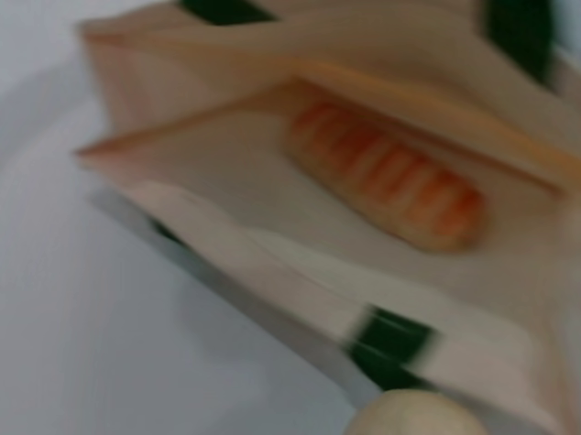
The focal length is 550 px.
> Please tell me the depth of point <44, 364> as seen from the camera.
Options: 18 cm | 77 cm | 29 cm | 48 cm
29 cm
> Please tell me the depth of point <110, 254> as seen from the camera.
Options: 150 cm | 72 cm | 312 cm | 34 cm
34 cm
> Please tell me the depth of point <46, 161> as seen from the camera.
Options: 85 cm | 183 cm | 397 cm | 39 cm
39 cm
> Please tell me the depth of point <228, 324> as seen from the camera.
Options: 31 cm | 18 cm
31 cm
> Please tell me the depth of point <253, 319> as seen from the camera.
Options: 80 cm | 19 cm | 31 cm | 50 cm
31 cm
